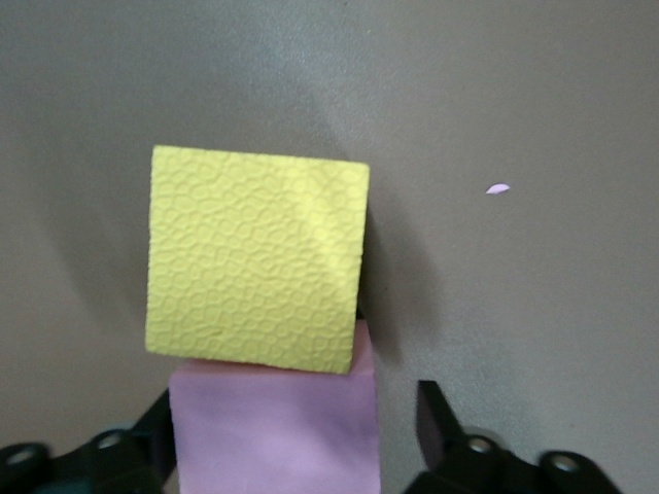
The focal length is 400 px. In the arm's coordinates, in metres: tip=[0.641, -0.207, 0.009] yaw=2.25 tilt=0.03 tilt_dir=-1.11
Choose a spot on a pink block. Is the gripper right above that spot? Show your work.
Pink block: pixel (274, 427)
Where the gripper would land: (307, 402)
Offset right in the image ≈ -0.006 m
Offset up in the image ≈ 0.013 m (measured parallel to the ground, though from here the point appears below the landing spot)
Image right, in the arm's axes = (cos(yaw), sin(yaw)) = (cos(2.25), sin(2.25)) = (-0.628, 0.778)
Image up, in the arm's axes = (-sin(yaw), cos(yaw)) = (-0.778, -0.628)
Move = offset right × image right + offset up × image up = -0.006 × (-0.628, 0.778) + 0.013 × (-0.778, -0.628) = (-0.006, -0.013) m
Target = tip + move = (0.641, -0.207) + (-0.006, -0.013) = (0.635, -0.220) m
Distance to move = √((-0.006)² + (-0.013)²) = 0.014 m
Lined up (within 0.02 m)? 0.014 < 0.02, so yes
